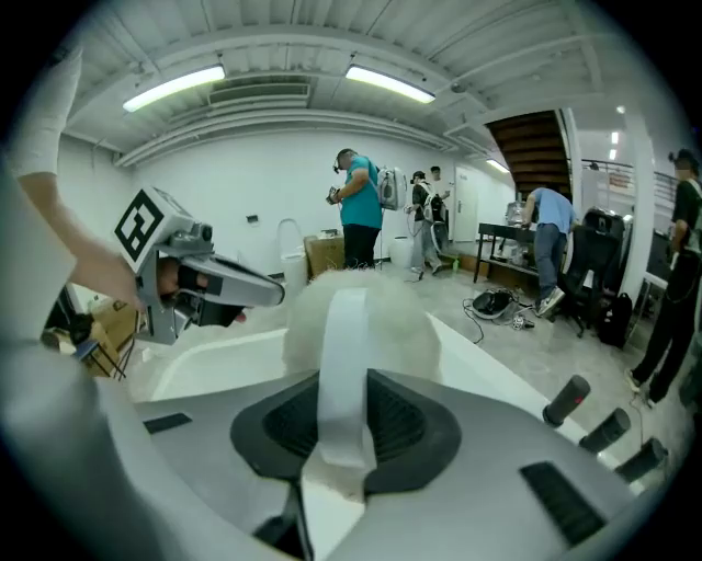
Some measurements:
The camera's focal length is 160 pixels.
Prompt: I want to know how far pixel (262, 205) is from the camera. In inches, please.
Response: Around 87.1 inches

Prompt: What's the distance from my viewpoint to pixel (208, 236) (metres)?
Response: Around 0.179 metres

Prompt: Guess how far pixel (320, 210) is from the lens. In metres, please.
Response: Around 2.537 metres

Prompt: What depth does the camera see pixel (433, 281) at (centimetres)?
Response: Around 224.1 centimetres

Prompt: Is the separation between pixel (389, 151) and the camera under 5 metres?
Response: Yes

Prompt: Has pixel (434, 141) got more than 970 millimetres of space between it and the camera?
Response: Yes

